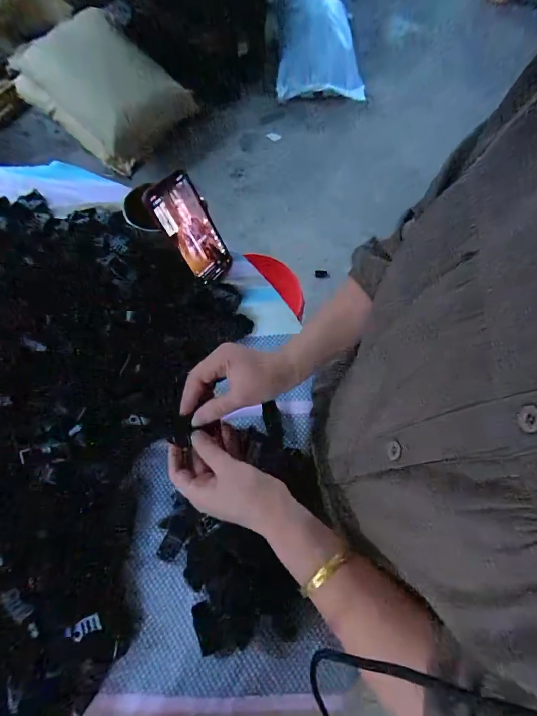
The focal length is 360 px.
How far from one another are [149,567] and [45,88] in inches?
83.19

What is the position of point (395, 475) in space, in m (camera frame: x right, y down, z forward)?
(0.082, 0.076, 0.234)

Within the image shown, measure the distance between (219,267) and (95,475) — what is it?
34.5cm

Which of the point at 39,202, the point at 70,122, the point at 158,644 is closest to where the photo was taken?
the point at 158,644

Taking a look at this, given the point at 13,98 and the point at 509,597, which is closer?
the point at 509,597

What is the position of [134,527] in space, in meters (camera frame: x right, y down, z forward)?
(-0.158, 0.201, 0.430)

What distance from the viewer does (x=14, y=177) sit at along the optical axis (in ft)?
2.160

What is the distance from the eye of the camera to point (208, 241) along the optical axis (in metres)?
0.555

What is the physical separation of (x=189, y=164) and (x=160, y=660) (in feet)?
6.565

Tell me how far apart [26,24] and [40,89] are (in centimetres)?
50.0

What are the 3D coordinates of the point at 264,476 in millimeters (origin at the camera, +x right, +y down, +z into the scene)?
(-4, 113, 346)

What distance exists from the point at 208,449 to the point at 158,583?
0.201m

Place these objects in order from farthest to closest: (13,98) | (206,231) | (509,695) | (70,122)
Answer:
(13,98) > (70,122) > (206,231) > (509,695)

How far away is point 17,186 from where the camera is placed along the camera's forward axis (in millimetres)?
646

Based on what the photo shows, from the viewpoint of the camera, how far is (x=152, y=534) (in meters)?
0.433

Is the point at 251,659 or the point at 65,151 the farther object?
the point at 65,151

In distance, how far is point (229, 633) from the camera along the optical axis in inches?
16.15

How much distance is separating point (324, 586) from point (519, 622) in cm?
16.4

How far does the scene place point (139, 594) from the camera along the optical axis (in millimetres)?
412

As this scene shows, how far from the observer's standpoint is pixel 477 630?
16.7 centimetres

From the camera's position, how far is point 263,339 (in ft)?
1.820

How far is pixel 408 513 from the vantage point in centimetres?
21.8
